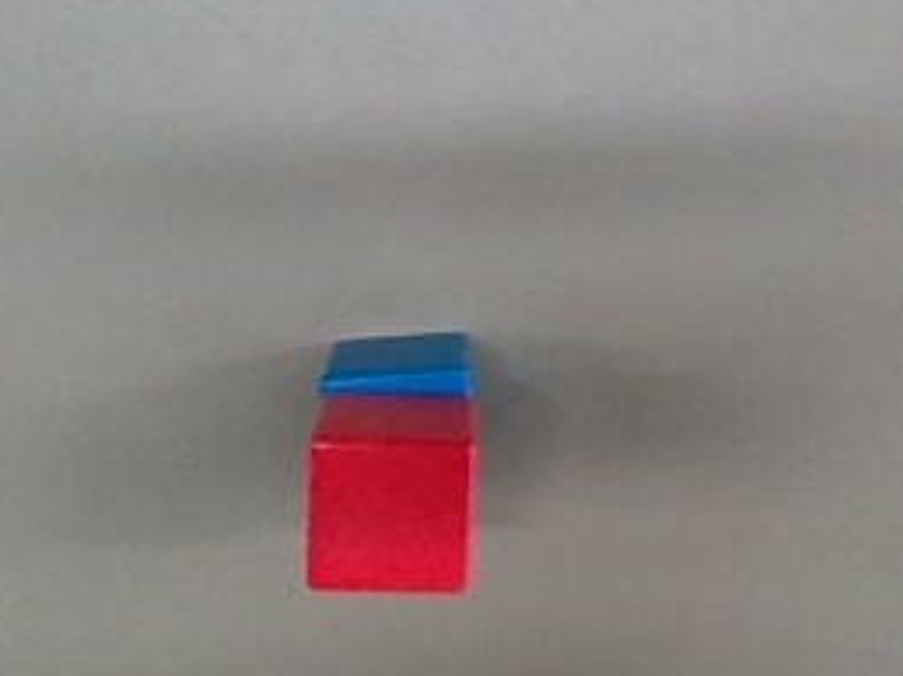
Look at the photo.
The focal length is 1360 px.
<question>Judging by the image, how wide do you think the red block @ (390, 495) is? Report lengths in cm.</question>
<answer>4.9 centimetres</answer>
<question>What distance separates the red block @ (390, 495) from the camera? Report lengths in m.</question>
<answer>0.403 metres</answer>
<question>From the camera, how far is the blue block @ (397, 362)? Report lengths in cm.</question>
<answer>46.2 centimetres</answer>
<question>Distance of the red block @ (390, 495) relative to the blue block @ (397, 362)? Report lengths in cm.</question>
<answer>6.8 centimetres</answer>
